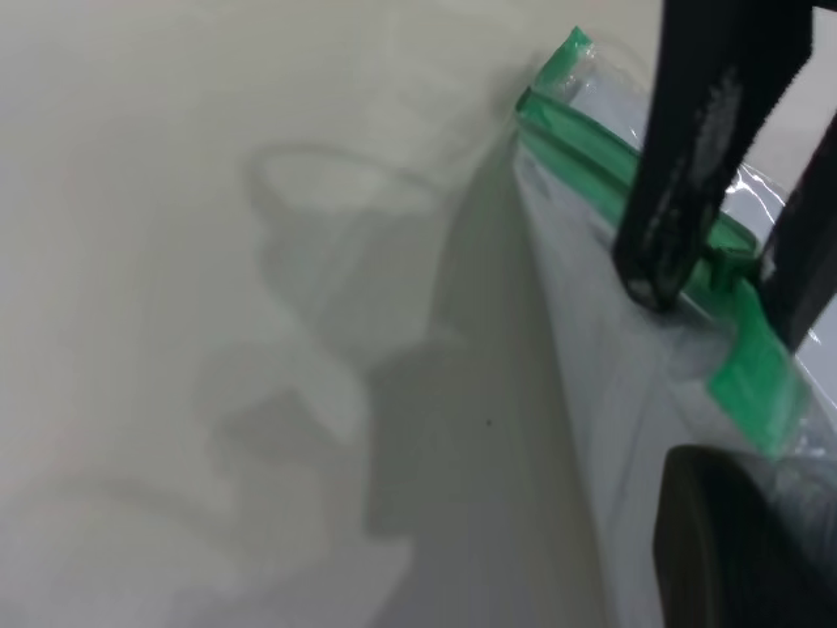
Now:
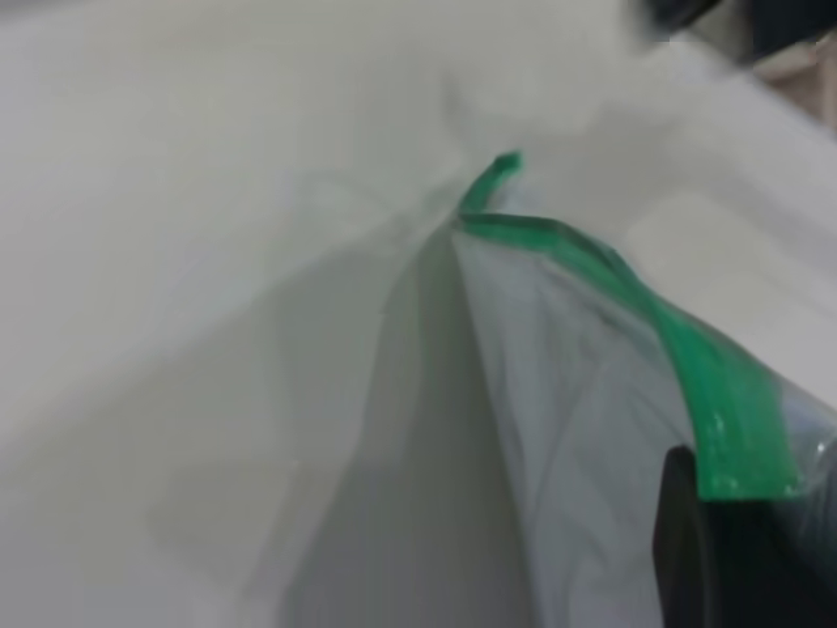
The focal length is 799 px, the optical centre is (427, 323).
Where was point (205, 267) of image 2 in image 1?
[7, 253]
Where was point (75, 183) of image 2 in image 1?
out of view
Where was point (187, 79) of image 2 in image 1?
out of view
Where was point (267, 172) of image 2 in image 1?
[72, 112]
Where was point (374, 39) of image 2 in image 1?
out of view
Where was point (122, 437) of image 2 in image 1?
out of view
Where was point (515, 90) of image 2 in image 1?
out of view
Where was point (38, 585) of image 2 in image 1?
out of view
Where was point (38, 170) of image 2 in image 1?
out of view
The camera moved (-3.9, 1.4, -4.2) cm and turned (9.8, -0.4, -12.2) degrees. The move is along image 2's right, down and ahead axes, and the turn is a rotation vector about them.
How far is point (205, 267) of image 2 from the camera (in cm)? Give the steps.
In image 1: (7, 253)
Lens distortion: small
Corrected for the turn = (7, 253) rotated by (-9.8, 0.4, 12.2) degrees = (28, 303)
Disparity in x = 28 - 205 = -177 px
Pixels from centre = 28 - 427 = -399 px
Depth = (focal length · move right - pixels from centre · move ahead) / disparity = (799 · (-3.9) - (-399) · (-4.2)) / (-177) = (-3116.1 - 1675.8) / (-177) = -4791.9 / (-177) = 27.1 cm
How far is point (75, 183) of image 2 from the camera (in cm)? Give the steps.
In image 1: out of view, so can't triangulate
Estimated depth ≈ 27.2 cm
